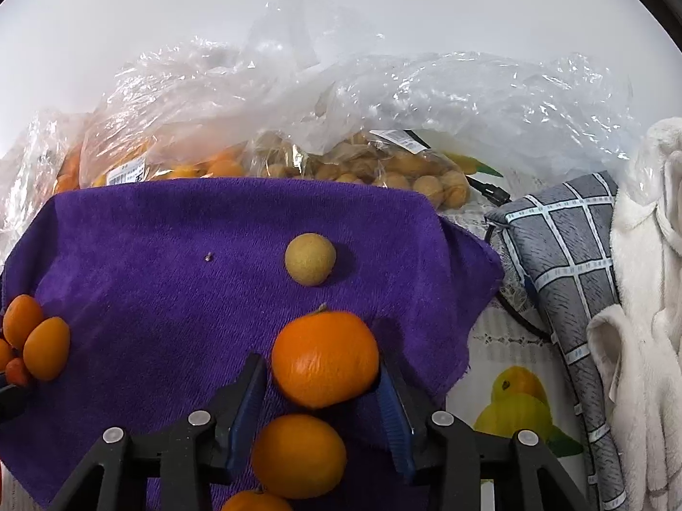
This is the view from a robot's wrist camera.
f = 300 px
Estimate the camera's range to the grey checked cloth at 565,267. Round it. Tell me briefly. Maybe 12 centimeters.
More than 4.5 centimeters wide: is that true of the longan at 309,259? no
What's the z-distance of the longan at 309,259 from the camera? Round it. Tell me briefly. Around 15 centimeters.
